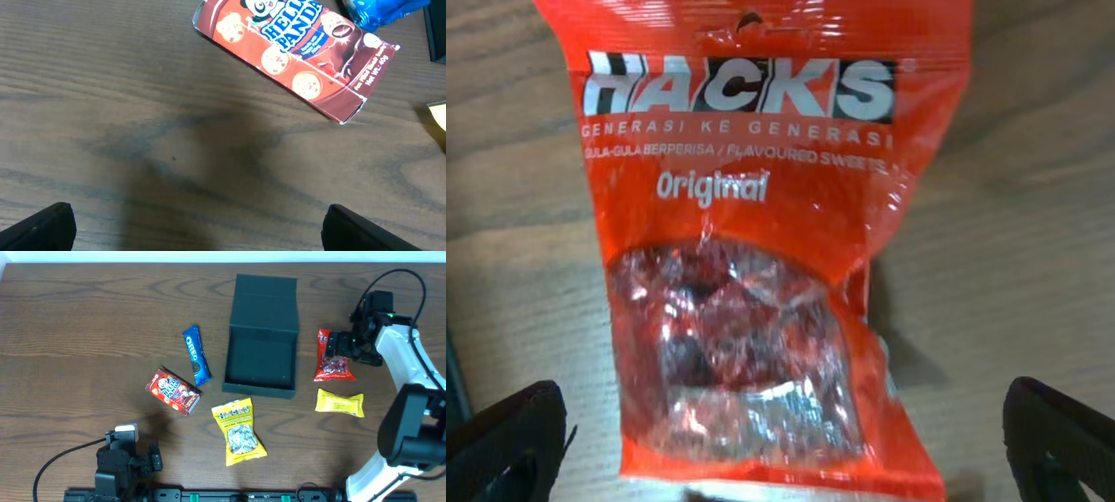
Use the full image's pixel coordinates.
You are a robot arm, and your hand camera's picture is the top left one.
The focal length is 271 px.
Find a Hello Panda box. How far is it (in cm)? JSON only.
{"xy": [294, 43], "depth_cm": 19.8}
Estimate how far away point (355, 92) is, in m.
0.19
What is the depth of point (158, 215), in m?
0.19
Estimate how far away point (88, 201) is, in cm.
18.9
